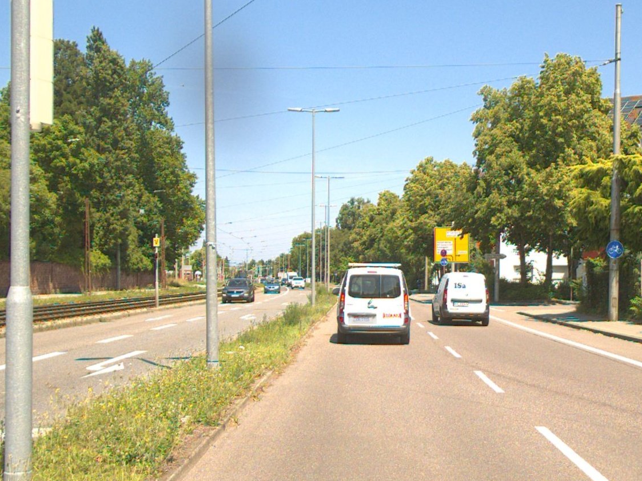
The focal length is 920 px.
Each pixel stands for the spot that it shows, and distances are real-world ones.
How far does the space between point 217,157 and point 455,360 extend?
6.76 meters

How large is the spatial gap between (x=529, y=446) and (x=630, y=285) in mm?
25817

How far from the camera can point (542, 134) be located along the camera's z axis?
59.2 m

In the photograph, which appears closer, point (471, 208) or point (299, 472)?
point (299, 472)

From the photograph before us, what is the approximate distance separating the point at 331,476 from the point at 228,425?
2252mm

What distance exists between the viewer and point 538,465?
7697 millimetres

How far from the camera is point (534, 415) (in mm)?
10618

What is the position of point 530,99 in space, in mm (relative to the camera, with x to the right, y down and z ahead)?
(14285, -9198, 62472)

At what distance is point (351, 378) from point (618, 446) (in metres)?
6.39

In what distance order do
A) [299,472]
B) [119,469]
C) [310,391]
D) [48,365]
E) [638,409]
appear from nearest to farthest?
[119,469] < [299,472] < [638,409] < [310,391] < [48,365]

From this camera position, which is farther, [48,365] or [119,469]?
[48,365]

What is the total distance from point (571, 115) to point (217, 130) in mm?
47937

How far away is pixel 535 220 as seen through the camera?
57.7m

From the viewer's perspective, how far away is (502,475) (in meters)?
7.25

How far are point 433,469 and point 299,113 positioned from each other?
35.3m

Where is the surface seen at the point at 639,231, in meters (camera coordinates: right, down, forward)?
(11.43, -0.32, 32.48)

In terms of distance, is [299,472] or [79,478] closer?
[79,478]

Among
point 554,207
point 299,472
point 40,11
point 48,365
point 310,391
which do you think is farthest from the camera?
point 554,207

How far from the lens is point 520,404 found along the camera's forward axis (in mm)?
11413

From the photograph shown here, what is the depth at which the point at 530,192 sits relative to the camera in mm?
57034

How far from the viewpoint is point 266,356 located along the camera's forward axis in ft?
50.9

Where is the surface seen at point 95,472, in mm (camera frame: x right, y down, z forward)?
(-1589, 1571, 6615)

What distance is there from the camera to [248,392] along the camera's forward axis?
37.9 feet
